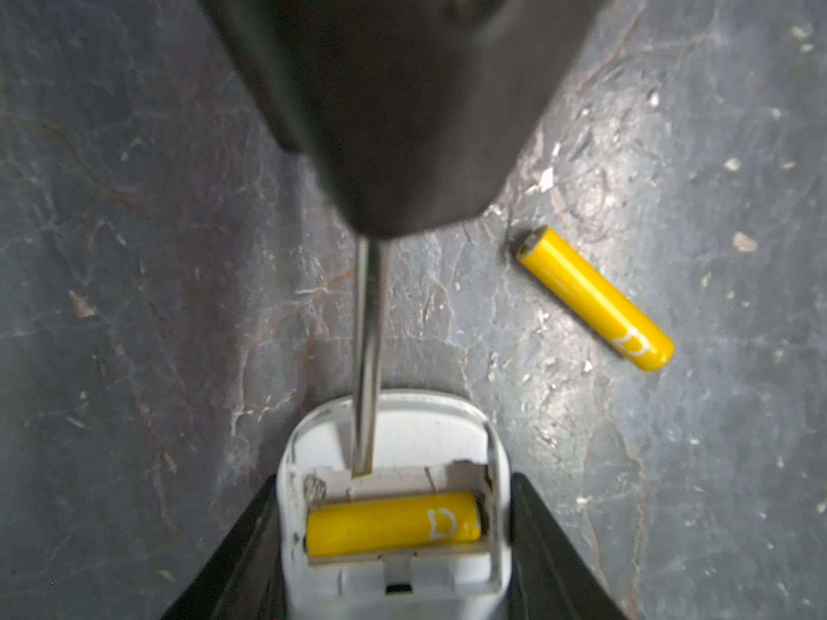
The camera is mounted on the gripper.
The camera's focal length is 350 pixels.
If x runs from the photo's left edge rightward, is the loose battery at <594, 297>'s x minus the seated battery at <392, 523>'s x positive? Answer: yes
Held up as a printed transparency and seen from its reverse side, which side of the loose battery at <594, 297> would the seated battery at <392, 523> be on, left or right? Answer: right
